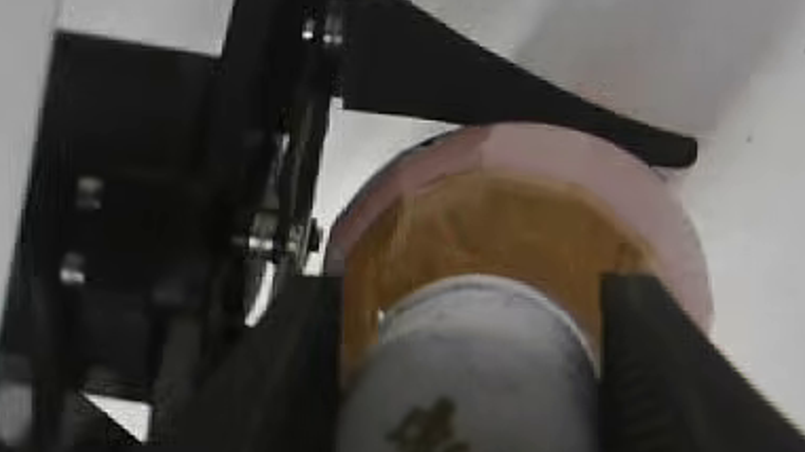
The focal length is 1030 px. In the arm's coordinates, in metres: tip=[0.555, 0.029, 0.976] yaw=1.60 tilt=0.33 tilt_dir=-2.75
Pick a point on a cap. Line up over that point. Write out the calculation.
Cap: pixel (467, 429)
Where the gripper would land: (474, 354)
Error right in the image ≈ 0.001 m
Error up in the image ≈ -0.001 m
Image right, in the arm's axes = (cos(yaw), sin(yaw)) = (cos(1.60), sin(1.60)) = (-0.029, 1.000)
Image up, in the arm's axes = (-sin(yaw), cos(yaw)) = (-1.000, -0.029)
Move = error right × image right + error up × image up = 0.001 × (-0.029, 1.000) + (-0.001) × (-1.000, -0.029) = (0.001, 0.001) m
New position = tip + move = (0.555, 0.029) + (0.001, 0.001) = (0.556, 0.030) m
Length of the move = √(0.001² + 0.001²) = 0.001 m
Lined up before moving (within 0.02 m)? 0.001 < 0.02, so yes
